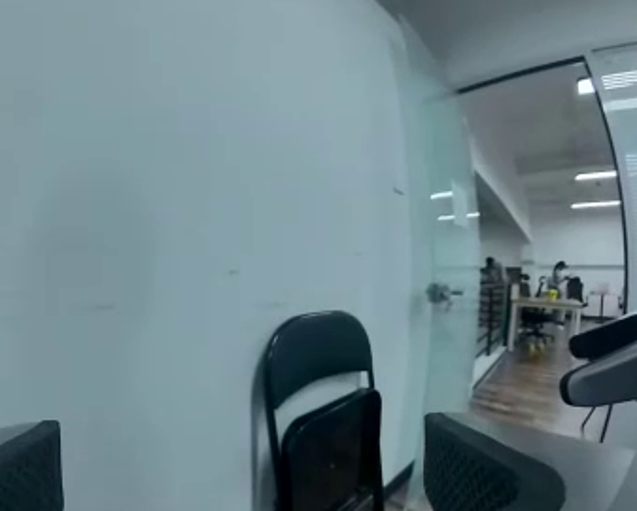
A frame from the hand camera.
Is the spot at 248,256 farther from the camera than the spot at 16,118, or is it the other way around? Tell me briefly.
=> Probably the spot at 248,256.
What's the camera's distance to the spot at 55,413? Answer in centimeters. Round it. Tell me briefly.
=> Its depth is about 32 centimeters.
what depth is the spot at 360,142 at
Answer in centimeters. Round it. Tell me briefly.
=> It's 104 centimeters away.
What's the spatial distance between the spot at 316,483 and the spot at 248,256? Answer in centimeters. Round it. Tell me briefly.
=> 65 centimeters
